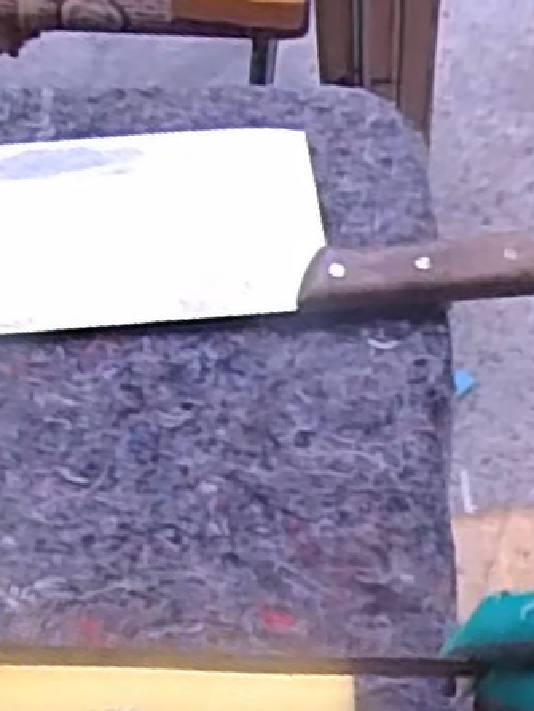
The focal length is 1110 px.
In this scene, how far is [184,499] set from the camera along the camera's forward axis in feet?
1.629

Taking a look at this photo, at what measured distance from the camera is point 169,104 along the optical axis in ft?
1.934

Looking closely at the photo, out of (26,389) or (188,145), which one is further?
(188,145)

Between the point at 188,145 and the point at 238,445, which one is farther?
the point at 188,145

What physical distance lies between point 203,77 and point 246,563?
38.87 inches

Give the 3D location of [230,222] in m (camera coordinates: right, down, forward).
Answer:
(-0.019, -0.065, 0.558)

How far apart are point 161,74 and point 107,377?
0.911 metres

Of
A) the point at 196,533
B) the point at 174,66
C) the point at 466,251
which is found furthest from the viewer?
the point at 174,66

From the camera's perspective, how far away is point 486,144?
137.5 centimetres

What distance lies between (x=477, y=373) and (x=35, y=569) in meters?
0.856

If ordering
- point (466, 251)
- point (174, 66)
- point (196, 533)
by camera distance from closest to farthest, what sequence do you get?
point (196, 533)
point (466, 251)
point (174, 66)

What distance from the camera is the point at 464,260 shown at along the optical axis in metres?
0.542

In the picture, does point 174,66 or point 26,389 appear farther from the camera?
point 174,66

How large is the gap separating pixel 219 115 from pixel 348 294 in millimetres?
125

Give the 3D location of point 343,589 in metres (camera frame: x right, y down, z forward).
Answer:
(0.034, 0.103, 0.484)

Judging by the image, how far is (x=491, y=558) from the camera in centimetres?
119.3

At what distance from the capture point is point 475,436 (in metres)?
1.224

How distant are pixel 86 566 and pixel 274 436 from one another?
0.107 meters

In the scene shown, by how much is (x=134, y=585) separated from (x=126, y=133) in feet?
0.773

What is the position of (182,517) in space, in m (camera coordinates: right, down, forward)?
(-0.038, 0.073, 0.492)

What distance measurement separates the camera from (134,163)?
56.8 cm

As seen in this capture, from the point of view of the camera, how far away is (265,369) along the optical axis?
1.739 ft

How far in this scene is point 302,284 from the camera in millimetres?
541
